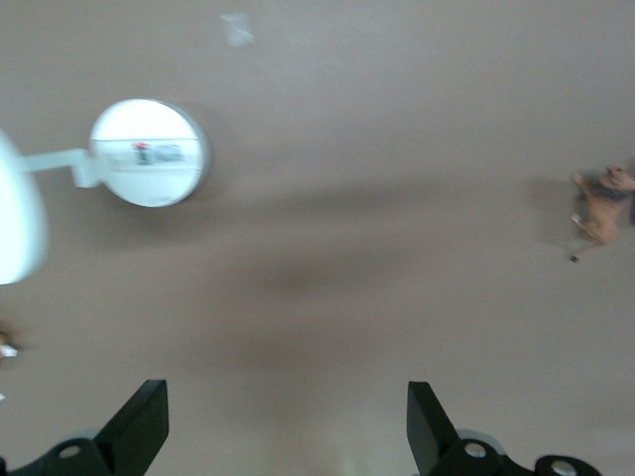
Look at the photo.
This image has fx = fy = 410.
(1) Judging from the image, how far is the spot at (232, 410) from the lion statue located at (605, 205)?
(A) 39.3 inches
(B) 21.7 inches
(C) 12.0 inches
Solution: (B)
(2) How much distance separates the camera from the lion statue located at (605, 205)?
(A) 32.6 inches
(B) 18.1 inches
Solution: (B)
(3) Give the depth of the spot at (515, 27) relative to the camera.
(A) 17.4 inches
(B) 11.3 inches
Solution: (A)
(4) Is the camera more than 40 inches away from the spot at (613, 79)?
(A) No
(B) Yes
Solution: (A)
(5) Is the spot at (556, 353) at a shallower depth than the spot at (196, 184)?
(A) No
(B) Yes
Solution: (A)
(6) The spot at (232, 410) or the spot at (569, 103), which one's closer?
(A) the spot at (232, 410)
(B) the spot at (569, 103)
Solution: (B)
(7) What's the distance to the spot at (17, 42) from the camera position?
(A) 17.5 inches
(B) 7.0 inches
(C) 11.1 inches
(D) 4.4 inches
Solution: (A)
